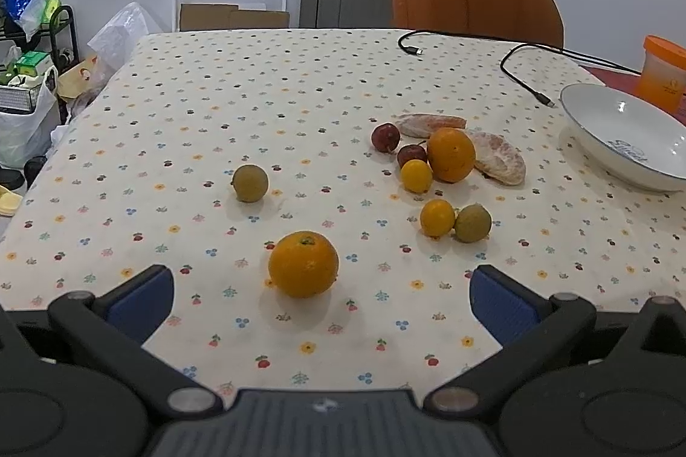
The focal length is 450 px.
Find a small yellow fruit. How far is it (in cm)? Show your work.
Location: (437, 218)
Opposite edges: (428, 201), (445, 234)
Span in pixels = sqrt((445 - 428)**2 + (234 - 201)**2) = 37 px
Actual span ~ 2.6 cm
Depth = focal length * actual span / span in pixels = 450 * 2.6 / 37 = 31.6 cm
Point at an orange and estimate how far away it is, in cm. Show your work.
Location: (303, 261)
Opposite edges: (269, 275), (336, 253)
Span in pixels = sqrt((336 - 269)**2 + (275 - 253)**2) = 71 px
Actual span ~ 4.0 cm
Depth = focal length * actual span / span in pixels = 450 * 4.0 / 71 = 25.4 cm
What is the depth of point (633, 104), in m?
0.49
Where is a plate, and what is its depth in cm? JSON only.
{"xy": [639, 142], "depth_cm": 45.7}
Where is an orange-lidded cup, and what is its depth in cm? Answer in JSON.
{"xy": [669, 65], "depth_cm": 51.8}
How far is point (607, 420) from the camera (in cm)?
4.8
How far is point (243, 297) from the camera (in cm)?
25.6
